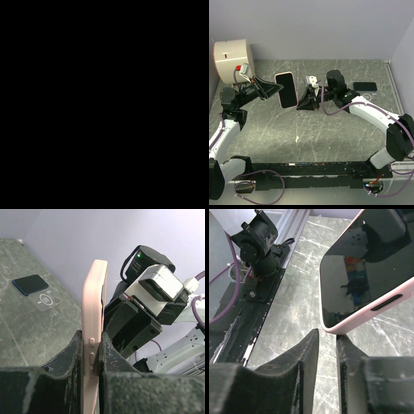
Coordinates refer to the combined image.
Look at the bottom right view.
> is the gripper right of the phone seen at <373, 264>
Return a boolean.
false
